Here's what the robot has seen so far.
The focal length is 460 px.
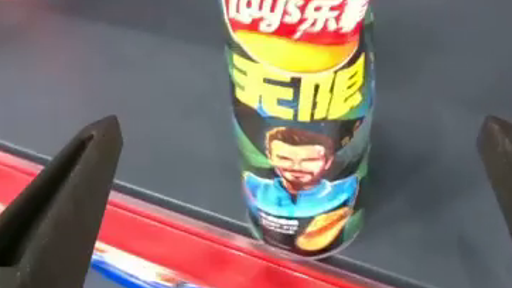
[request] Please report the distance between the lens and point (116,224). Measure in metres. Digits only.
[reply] 0.282
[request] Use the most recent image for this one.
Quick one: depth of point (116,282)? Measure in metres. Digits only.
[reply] 0.680
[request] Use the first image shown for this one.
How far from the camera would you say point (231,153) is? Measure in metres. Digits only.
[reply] 0.300
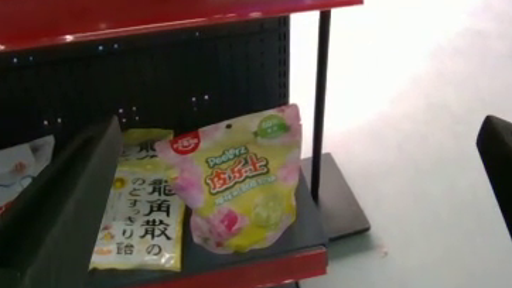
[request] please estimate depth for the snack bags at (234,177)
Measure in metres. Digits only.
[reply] 0.585
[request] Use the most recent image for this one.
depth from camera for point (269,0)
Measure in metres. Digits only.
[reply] 0.350
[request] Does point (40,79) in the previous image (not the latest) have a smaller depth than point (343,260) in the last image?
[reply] Yes
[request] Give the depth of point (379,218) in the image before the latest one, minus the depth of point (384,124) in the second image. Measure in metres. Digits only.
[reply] -1.373
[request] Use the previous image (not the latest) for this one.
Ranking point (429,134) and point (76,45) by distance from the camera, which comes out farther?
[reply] point (76,45)
